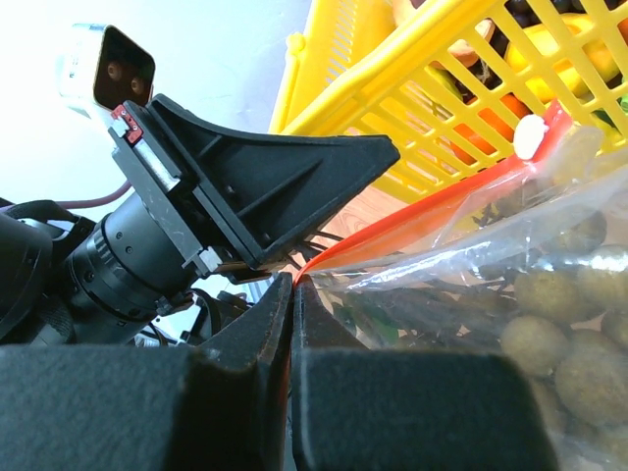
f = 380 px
Looking at the spot at (123, 205) and the spot at (436, 395), the one further back is the spot at (123, 205).
Weighing the spot at (186, 155) against the spot at (478, 171) for camera distance, the nearer is the spot at (186, 155).
By my estimate, the spot at (112, 340) is 201 millimetres from the camera.
The camera sees the spot at (101, 101) at a depth of 193 millimetres.
The depth of the spot at (609, 26) is 183 millimetres.
